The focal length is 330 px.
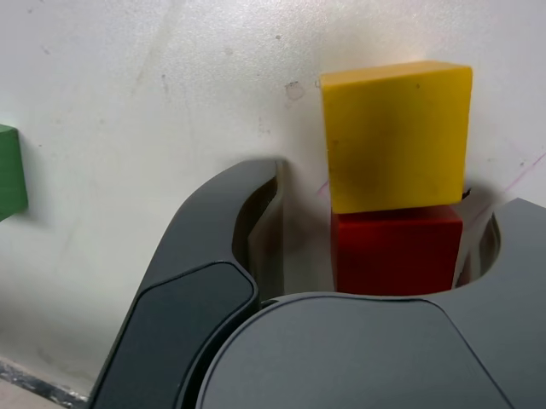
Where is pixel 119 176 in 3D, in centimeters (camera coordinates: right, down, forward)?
(-6.8, -1.3, 14.9)

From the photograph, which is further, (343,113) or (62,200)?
(62,200)

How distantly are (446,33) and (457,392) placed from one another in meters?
0.107

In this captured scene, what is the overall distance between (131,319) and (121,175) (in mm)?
98

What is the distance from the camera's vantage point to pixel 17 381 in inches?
9.11

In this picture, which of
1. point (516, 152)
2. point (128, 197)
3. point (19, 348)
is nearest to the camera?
point (516, 152)

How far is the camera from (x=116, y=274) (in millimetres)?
175

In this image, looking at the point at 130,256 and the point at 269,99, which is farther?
the point at 130,256

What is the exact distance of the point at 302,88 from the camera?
0.398ft

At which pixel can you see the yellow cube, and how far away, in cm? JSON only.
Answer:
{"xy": [397, 136], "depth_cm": 9.3}

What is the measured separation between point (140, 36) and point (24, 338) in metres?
0.204

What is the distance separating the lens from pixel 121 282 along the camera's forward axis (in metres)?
0.177

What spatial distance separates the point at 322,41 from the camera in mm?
114

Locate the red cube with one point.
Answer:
(397, 252)

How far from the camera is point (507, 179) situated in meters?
0.123

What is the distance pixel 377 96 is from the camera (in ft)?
0.293

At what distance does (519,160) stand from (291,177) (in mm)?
84

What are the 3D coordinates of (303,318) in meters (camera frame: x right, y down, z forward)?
(0.006, 0.020, 0.060)

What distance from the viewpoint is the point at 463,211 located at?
13.1 cm
